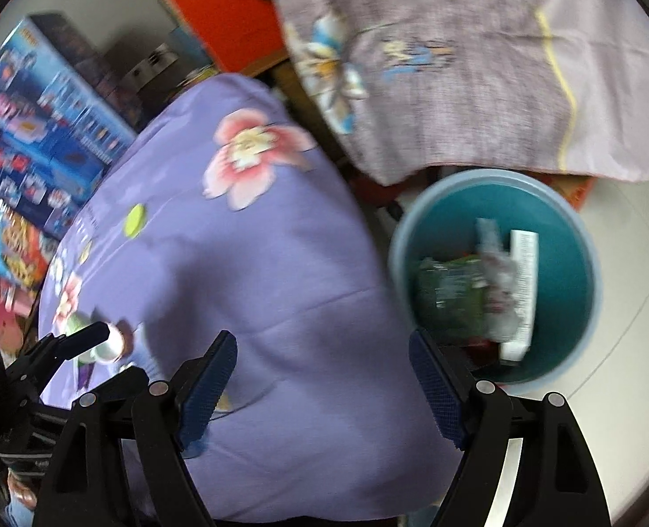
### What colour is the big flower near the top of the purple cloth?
The flower is pink with a pale cream and reddish centre.

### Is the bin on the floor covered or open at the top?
The bin is open at the top.

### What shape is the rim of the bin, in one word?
Round

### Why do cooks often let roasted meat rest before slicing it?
Resting helps the meat hold on to its juices when it is cut.

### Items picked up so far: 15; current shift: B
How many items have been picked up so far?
So far, 15 items have been picked up.

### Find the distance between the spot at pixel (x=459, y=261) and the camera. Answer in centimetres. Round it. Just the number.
29

